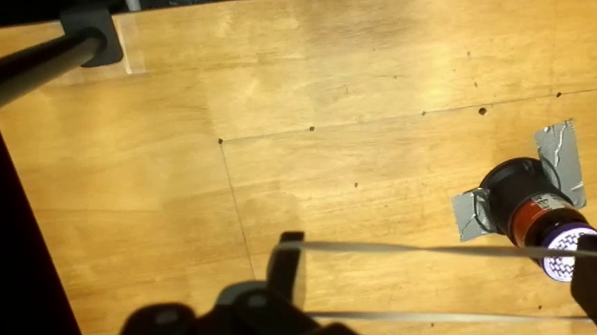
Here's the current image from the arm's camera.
(1) In the actual world, the surface at (397, 241) is how far from the surface at (497, 95) (cm)?
Solution: about 21.7 centimetres
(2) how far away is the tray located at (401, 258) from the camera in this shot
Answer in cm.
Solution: not found
(3) What's the camera depth reading for the surface at (344, 168) (cm)?
Solution: about 59.5 centimetres
(4) distance from camera to the dark pole located at (39, 68) (cm)?
Solution: about 39.9 centimetres
